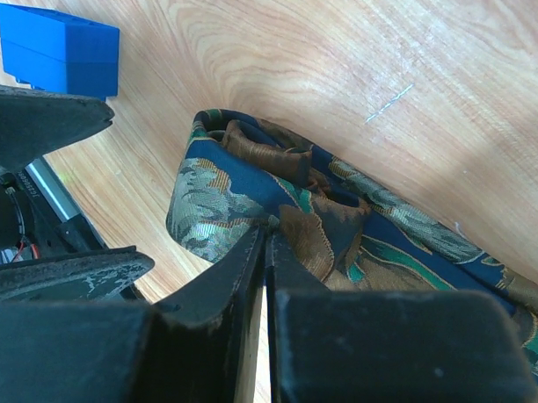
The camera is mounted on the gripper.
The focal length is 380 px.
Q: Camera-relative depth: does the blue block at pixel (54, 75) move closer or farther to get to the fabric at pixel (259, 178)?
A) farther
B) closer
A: B)
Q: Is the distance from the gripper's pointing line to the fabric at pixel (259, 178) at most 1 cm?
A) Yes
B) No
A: B)
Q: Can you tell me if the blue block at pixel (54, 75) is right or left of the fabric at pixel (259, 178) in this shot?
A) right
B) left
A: B)
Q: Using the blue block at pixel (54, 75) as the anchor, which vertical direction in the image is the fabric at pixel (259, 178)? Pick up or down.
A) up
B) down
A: B)
